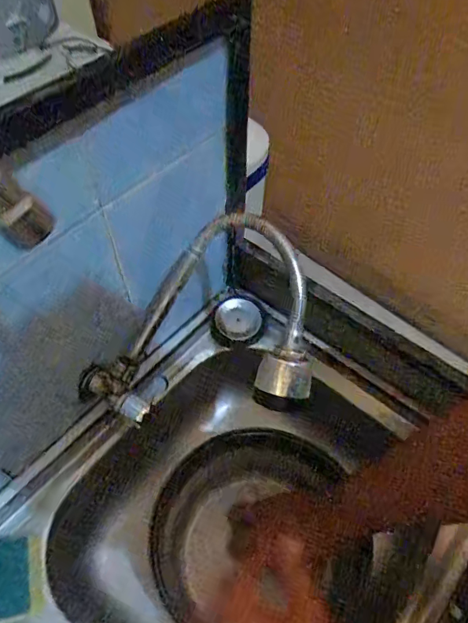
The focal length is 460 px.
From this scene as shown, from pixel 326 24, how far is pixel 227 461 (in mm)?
467

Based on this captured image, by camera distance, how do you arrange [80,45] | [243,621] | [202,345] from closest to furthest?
[243,621] → [202,345] → [80,45]

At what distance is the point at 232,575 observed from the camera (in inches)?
21.13

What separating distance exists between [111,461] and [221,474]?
6.60 inches

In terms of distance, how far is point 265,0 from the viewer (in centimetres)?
36.1

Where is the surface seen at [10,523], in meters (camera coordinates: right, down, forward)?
(-0.233, 0.220, 0.483)

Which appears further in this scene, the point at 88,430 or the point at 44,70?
the point at 44,70

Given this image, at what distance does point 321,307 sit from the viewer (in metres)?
0.572

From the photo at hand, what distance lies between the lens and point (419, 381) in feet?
1.779

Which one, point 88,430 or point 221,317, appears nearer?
point 88,430

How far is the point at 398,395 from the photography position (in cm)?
56.6

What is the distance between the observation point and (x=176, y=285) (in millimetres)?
469

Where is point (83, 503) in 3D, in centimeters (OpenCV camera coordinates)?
(-19.6, 25.1, 60.6)

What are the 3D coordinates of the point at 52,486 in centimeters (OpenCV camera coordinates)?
(-19.9, 19.3, 51.0)

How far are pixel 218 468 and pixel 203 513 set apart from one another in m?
0.054

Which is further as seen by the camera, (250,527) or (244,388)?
(244,388)

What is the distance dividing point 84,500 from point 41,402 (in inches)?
6.75

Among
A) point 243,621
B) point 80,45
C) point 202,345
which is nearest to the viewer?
point 243,621

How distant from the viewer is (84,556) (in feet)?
1.871

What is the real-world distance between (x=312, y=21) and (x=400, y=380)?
0.393m

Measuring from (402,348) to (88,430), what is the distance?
0.375 metres

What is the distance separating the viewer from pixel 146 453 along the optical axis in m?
0.661

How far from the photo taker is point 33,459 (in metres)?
0.508
